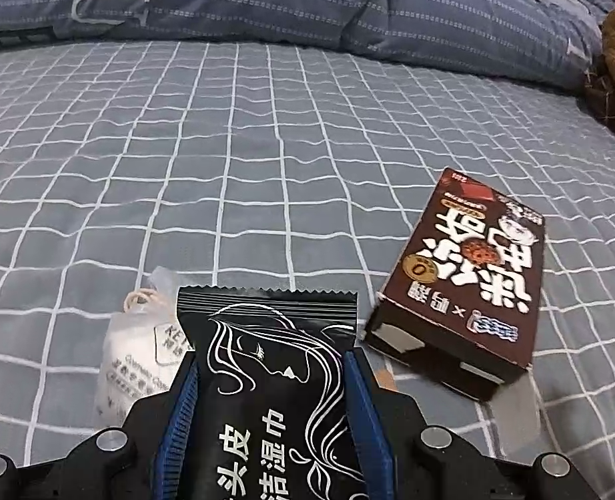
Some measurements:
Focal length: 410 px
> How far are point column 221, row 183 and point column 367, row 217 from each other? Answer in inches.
4.8 inches.
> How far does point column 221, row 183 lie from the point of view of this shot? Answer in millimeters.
326 millimeters.
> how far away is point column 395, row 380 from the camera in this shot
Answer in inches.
8.5 inches.
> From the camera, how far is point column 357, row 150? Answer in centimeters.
40.2 centimeters.
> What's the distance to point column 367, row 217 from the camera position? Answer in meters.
0.316 meters.
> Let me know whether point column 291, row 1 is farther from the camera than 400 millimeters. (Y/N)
Y.
